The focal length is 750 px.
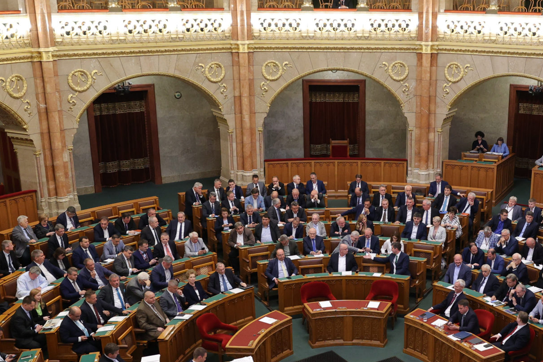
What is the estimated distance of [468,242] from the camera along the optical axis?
18.1m

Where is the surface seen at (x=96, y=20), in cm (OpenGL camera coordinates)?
(-430, 401, -1995)

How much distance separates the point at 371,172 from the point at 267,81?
4.09 metres

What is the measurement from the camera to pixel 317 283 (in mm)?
14831

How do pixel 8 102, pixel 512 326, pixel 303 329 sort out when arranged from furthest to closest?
pixel 8 102
pixel 303 329
pixel 512 326

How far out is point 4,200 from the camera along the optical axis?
1911 centimetres

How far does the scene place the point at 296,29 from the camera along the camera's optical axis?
21449mm

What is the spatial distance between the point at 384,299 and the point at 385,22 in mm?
9484

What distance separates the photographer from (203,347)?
1328 cm

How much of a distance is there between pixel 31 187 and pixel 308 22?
8.52 m

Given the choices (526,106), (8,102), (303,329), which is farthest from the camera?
(526,106)

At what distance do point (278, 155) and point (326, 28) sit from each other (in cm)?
557

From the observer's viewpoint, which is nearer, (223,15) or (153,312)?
(153,312)

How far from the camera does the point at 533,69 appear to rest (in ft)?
64.0

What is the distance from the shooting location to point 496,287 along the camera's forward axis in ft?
44.4

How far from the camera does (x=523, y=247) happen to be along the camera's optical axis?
15287mm

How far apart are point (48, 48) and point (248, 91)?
17.3 ft

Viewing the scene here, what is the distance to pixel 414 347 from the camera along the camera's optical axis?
1322cm

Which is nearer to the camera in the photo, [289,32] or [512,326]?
[512,326]

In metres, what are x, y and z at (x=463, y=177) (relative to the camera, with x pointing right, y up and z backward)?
(5.60, 0.12, -21.48)

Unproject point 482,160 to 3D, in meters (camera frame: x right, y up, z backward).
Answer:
(6.26, 0.63, -21.81)

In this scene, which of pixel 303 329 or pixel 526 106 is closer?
pixel 303 329

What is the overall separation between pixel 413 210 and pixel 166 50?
8.17 m
